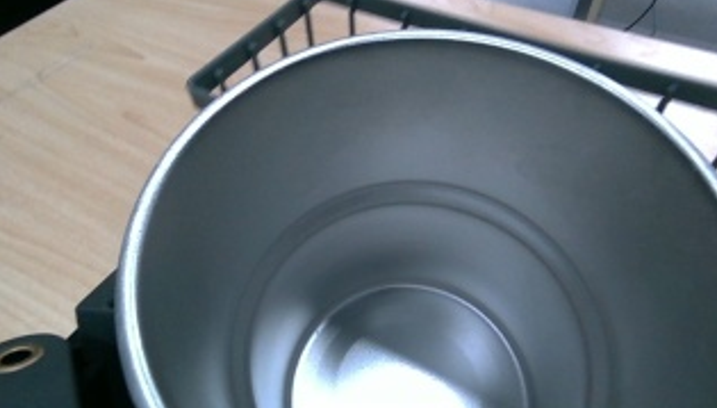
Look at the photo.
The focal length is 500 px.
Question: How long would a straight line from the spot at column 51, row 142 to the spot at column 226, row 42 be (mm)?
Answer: 145 mm

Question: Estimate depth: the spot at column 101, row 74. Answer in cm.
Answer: 36.7 cm

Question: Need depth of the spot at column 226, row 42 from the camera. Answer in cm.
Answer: 38.8 cm

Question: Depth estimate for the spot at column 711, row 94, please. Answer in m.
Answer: 0.177 m

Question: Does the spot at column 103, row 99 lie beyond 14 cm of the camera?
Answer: Yes

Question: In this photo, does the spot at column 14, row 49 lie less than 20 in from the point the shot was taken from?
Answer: Yes

